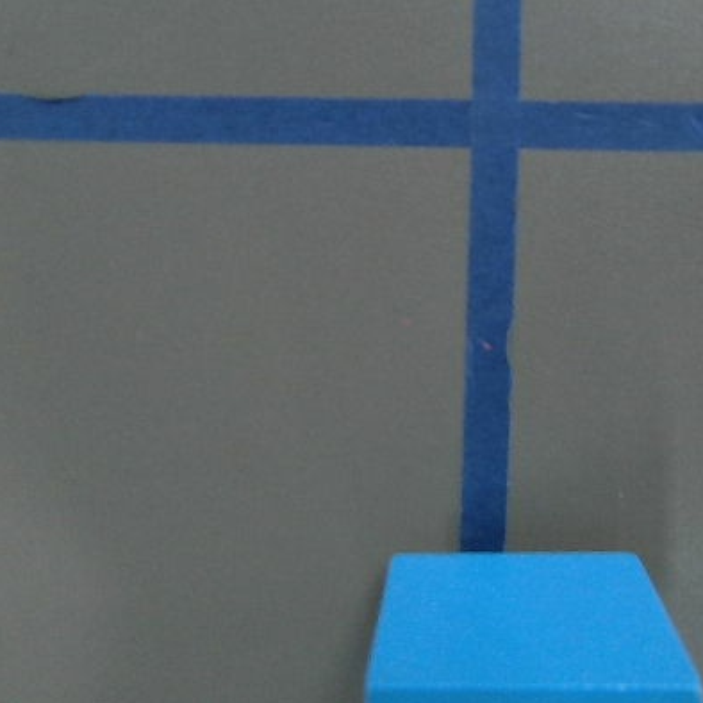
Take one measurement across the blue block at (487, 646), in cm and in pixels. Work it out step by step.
Physical span ≈ 4.8 cm
Edge pixels: (373, 646), (682, 646)
Apparent span = 682 − 373 = 309 px
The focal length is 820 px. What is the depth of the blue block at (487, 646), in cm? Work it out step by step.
Distance = focal length × physical span ÷ apparent span = 820 × 4.8 ÷ 309 = 12.7 cm
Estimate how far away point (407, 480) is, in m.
0.18
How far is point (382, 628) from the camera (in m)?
0.13
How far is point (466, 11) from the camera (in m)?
0.17
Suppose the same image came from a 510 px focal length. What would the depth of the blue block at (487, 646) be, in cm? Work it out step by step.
Distance = focal length × physical span ÷ apparent span = 510 × 4.8 ÷ 309 = 7.9 cm
